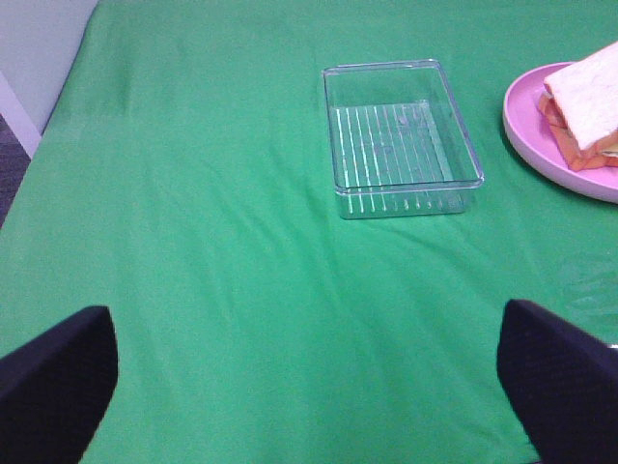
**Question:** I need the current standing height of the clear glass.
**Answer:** It's 4.1 cm tall.

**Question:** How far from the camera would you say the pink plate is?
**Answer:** The pink plate sits about 52.1 cm away.

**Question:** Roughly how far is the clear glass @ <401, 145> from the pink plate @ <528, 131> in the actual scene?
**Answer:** Somewhere around 13.8 cm.

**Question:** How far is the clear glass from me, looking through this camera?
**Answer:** It's 52.0 cm away.

